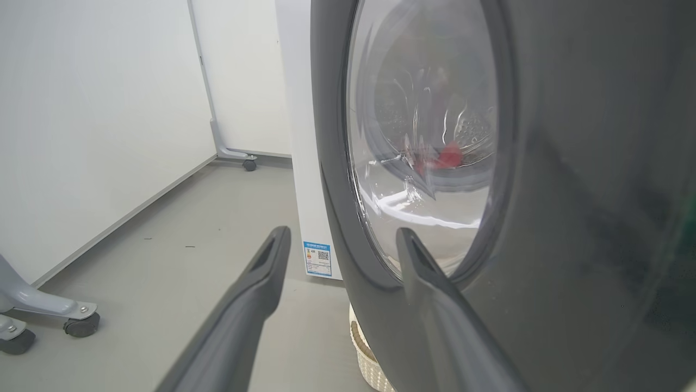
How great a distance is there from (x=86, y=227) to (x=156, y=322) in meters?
0.371

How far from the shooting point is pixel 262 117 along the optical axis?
116.2 centimetres

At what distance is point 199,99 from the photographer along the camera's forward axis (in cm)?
110.4

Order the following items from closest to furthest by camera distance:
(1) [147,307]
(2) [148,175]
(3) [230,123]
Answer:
1. (1) [147,307]
2. (2) [148,175]
3. (3) [230,123]

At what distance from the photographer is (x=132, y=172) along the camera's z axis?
83.0 centimetres

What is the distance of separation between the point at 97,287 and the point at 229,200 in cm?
49.2

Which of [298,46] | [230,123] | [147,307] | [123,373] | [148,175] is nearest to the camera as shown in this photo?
[298,46]

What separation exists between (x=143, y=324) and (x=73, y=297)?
243mm

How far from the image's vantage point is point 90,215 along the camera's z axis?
710mm

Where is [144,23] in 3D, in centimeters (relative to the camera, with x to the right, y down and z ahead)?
(-64.3, -59.3, 79.8)

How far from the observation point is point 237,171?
1280mm

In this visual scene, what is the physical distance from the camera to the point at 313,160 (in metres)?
0.493

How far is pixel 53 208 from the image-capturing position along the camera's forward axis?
2.009 ft

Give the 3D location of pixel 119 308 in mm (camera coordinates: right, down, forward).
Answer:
(-548, 235, 617)

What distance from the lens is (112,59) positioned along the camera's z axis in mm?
717

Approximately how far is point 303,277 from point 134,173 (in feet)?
2.156

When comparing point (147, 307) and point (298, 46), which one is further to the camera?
point (147, 307)

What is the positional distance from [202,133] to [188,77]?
226mm

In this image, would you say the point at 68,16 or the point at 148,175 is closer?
the point at 68,16

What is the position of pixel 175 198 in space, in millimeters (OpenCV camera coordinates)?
(-696, -47, 1060)

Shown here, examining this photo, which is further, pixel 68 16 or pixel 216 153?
pixel 216 153

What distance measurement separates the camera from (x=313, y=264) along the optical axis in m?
0.651

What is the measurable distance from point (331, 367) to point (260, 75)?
106.6 cm
